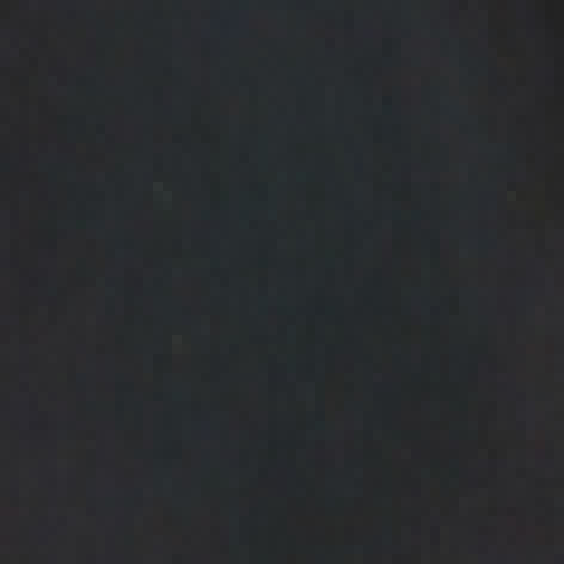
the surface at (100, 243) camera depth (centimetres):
22
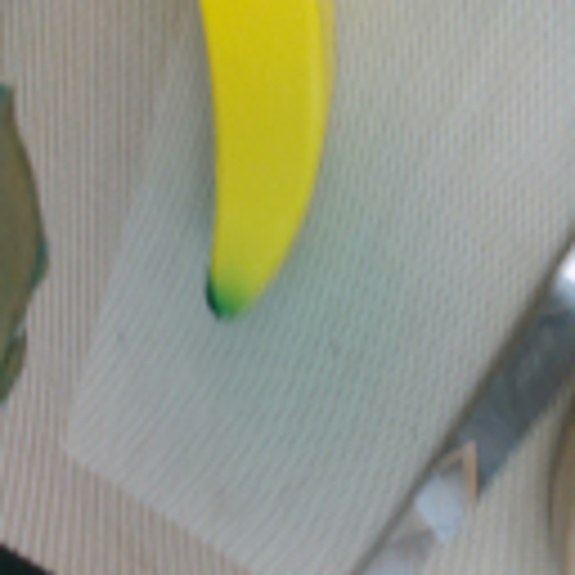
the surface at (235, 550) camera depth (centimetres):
16
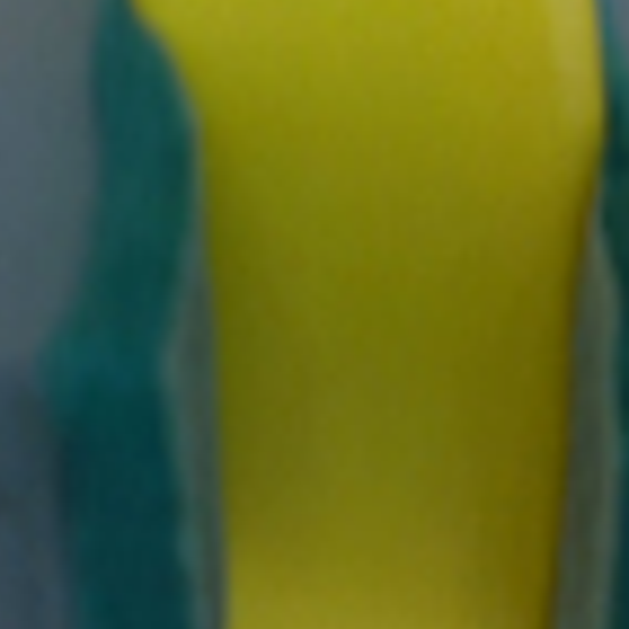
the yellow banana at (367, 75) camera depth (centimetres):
6
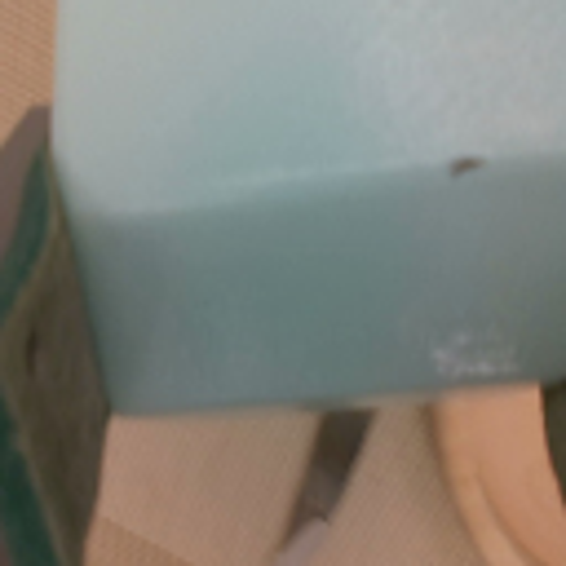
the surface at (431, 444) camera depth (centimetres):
20
